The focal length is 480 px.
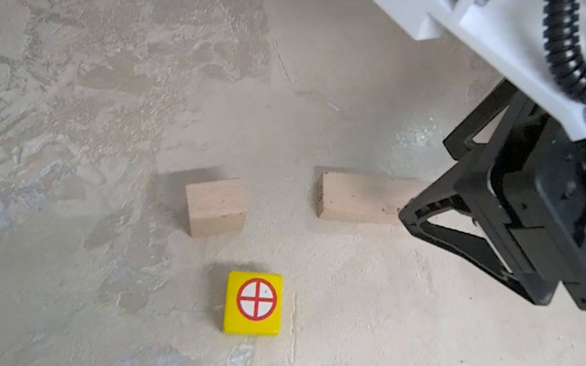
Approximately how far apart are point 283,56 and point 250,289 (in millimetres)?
154

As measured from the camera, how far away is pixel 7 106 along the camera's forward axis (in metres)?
0.29

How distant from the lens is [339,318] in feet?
0.91

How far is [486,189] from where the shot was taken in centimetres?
16.1

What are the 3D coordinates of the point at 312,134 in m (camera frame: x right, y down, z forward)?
(0.014, -0.029, 0.317)

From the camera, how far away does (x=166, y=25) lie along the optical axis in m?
0.33

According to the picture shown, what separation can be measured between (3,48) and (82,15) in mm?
46

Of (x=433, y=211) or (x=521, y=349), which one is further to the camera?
(x=521, y=349)

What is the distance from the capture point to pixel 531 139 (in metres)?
0.16

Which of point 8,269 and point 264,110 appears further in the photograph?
point 264,110

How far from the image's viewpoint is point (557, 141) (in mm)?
148

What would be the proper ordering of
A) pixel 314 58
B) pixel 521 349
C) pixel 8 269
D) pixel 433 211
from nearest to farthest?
pixel 433 211
pixel 8 269
pixel 521 349
pixel 314 58

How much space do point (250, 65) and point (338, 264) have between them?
0.14 m

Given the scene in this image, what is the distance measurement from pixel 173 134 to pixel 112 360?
0.12 metres

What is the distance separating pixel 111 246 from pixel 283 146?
0.368ft

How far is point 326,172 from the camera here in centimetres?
30.8

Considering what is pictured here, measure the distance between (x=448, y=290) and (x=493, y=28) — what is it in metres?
0.18

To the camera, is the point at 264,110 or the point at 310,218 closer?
the point at 310,218

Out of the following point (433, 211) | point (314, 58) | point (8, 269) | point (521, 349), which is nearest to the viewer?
point (433, 211)

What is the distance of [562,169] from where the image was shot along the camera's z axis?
0.15 meters

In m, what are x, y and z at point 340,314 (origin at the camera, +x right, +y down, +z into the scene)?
(0.029, 0.073, 0.278)

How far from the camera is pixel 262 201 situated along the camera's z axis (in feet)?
0.97

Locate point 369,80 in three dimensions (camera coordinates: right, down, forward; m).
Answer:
(0.056, -0.067, 0.339)
